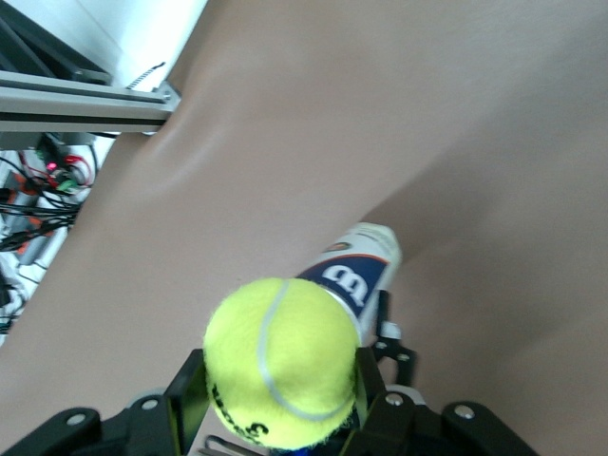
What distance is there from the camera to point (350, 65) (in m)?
0.408

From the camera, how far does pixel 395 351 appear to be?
0.276 metres

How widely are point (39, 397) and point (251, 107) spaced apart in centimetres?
78.3

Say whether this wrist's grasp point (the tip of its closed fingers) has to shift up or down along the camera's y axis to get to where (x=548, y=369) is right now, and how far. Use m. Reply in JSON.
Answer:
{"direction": "down", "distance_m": 0.097}

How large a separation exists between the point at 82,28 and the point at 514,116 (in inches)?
23.33

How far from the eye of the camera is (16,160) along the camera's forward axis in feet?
2.102

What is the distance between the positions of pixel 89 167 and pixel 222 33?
0.317 meters

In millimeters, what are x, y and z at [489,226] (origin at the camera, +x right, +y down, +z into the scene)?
(199, -3, 396)

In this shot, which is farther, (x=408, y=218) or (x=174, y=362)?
(x=174, y=362)

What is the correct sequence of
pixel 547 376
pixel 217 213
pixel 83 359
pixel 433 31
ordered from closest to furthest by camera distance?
1. pixel 433 31
2. pixel 547 376
3. pixel 217 213
4. pixel 83 359

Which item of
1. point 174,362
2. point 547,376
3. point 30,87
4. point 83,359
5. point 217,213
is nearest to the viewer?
point 30,87

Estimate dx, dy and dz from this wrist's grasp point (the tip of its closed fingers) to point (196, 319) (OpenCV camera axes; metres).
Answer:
(-0.160, 0.080, 0.406)

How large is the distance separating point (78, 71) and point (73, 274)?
0.348m

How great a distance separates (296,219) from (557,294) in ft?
0.996

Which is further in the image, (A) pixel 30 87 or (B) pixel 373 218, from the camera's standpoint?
(B) pixel 373 218

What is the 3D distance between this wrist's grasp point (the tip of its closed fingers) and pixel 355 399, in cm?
3.7

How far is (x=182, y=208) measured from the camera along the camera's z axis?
0.530 m

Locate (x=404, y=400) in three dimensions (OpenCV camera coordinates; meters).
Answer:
(0.030, 0.052, 0.111)

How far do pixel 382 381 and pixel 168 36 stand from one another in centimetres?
51.9

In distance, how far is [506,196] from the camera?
384mm

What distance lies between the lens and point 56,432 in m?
0.098

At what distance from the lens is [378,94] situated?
40.5cm

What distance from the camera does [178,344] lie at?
0.596 m

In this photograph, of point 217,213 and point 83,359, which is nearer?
point 217,213

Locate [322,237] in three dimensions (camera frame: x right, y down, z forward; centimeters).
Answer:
(2.1, 1.1, 46.7)

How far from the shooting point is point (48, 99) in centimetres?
34.3

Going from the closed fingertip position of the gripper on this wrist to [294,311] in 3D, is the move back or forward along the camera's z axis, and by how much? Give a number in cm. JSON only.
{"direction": "back", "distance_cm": 2.5}
